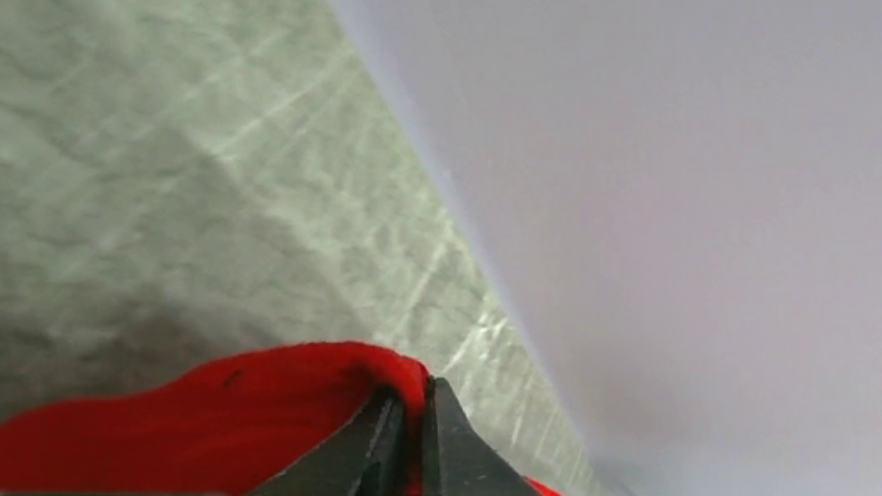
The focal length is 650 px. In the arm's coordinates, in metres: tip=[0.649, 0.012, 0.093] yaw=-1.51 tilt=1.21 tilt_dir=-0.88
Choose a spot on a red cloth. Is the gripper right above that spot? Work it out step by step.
Red cloth: at (233, 421)
Spot straight below the gripper: (291, 361)
Gap right in the picture ≈ -0.015 m
Gap up in the picture ≈ -0.012 m
Picture right, in the arm's axes = (cos(yaw), sin(yaw)) = (cos(-1.51), sin(-1.51)) = (0.061, -0.998)
Picture up, in the arm's axes = (-sin(yaw), cos(yaw)) = (0.998, 0.061)
Move = gap right · picture right + gap up · picture up = -0.015 · (0.061, -0.998) + (-0.012) · (0.998, 0.061) = (-0.013, 0.014) m
New position = tip + move = (0.649, 0.012) + (-0.013, 0.014) = (0.636, 0.026) m
Length of the move = √((-0.013)² + 0.014²) = 0.019 m
Lined up (within 0.02 m)? 0.019 < 0.02, so yes
